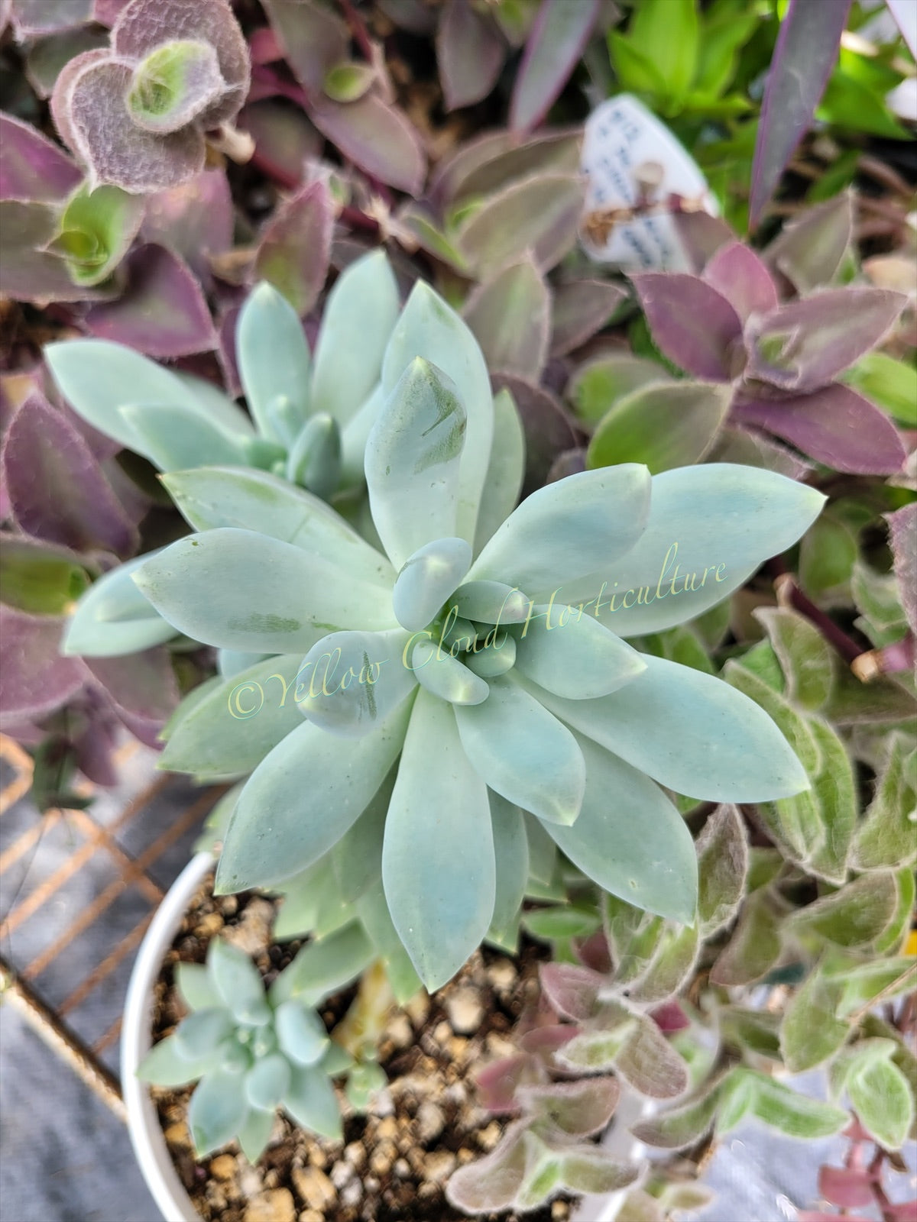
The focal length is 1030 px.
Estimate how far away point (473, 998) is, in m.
0.302
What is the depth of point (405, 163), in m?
0.278
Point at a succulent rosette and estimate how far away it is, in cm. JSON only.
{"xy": [471, 655], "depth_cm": 17.9}
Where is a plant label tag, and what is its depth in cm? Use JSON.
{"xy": [637, 189], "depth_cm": 28.1}
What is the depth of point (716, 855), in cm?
21.0
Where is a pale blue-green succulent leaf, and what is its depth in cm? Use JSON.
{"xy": [439, 847], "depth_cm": 16.7}
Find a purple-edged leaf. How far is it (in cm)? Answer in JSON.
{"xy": [831, 429], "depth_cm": 23.2}
